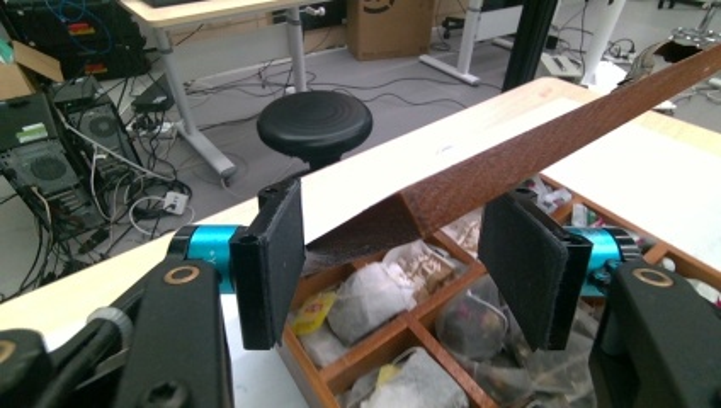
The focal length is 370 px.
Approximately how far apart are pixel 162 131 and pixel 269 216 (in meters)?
1.911

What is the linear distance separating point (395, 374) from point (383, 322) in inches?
1.26

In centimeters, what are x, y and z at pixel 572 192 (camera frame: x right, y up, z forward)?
(17.7, 0.9, 30.7)

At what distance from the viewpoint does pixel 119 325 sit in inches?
2.59

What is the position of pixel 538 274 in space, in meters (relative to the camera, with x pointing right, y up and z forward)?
(0.038, -0.015, 0.080)

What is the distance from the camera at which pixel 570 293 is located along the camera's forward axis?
0.241 feet

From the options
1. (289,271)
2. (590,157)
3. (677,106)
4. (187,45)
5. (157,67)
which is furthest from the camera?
(157,67)

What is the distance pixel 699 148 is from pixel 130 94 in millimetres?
2478

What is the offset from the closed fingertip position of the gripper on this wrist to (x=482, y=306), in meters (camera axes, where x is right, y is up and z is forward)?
(0.065, -0.061, 0.115)

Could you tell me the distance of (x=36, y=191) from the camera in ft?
3.704

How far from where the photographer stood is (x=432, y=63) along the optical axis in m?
2.420

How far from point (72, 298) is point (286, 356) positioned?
0.214 meters

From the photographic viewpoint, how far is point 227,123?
6.186 ft

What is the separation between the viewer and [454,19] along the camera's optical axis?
9.859 ft

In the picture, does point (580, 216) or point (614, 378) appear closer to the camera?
point (614, 378)

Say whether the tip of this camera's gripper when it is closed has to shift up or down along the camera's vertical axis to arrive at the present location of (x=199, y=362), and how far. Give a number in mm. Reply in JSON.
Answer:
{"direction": "down", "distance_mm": 20}

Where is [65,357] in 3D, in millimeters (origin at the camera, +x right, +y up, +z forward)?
(-47, -25, 59)

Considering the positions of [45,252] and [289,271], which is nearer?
[289,271]

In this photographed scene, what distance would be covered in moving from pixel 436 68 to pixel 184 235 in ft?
8.390

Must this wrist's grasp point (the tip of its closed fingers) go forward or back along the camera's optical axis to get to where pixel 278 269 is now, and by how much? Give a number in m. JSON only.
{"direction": "back", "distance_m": 0.029}

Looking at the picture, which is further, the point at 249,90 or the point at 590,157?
the point at 249,90

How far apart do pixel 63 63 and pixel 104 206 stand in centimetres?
136.2

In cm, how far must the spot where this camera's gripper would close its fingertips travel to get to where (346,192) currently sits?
30.2

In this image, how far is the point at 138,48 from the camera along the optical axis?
7.407 ft

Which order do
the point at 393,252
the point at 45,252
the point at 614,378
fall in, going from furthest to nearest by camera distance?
1. the point at 45,252
2. the point at 393,252
3. the point at 614,378

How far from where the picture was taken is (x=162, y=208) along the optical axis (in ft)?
4.460

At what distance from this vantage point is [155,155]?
5.406ft
